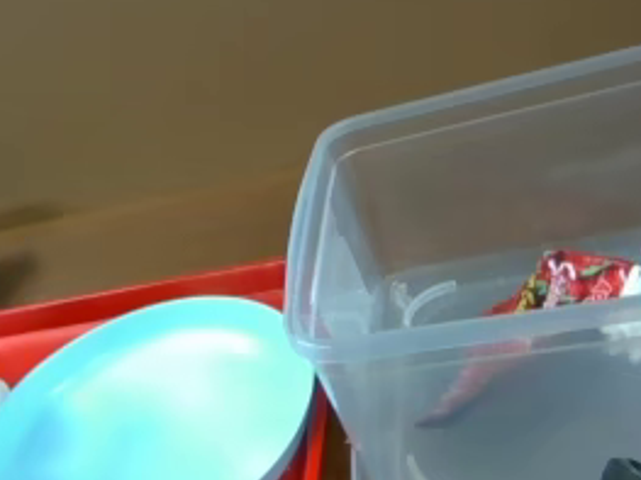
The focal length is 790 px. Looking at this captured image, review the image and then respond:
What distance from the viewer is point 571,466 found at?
0.285 meters

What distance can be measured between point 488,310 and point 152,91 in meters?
0.345

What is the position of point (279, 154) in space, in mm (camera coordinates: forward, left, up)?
(637, 35, 69)

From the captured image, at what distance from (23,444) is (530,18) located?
0.425 meters

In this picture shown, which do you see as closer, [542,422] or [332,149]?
[542,422]

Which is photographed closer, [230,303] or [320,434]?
[320,434]

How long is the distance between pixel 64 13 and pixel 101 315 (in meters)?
0.251

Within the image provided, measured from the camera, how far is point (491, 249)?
43.4 centimetres

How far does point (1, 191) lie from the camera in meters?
0.691

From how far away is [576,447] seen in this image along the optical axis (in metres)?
0.278

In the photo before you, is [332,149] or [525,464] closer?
[525,464]

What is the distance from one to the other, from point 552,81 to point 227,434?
22.5 cm

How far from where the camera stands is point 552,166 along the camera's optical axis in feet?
1.327

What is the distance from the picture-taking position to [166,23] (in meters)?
0.589

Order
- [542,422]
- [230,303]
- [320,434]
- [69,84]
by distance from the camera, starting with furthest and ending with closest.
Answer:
[69,84]
[230,303]
[320,434]
[542,422]

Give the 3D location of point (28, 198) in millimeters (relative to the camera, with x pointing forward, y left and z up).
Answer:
(690, 266, 37)

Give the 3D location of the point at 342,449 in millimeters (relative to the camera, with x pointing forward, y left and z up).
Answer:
(352, -8, -91)

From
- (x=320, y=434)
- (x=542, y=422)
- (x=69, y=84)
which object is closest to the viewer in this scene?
(x=542, y=422)

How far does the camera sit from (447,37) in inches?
22.50

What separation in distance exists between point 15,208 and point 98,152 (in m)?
0.111

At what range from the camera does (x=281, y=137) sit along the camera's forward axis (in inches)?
24.75

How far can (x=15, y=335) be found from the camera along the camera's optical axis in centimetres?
52.1

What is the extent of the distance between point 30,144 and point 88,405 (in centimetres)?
31.8
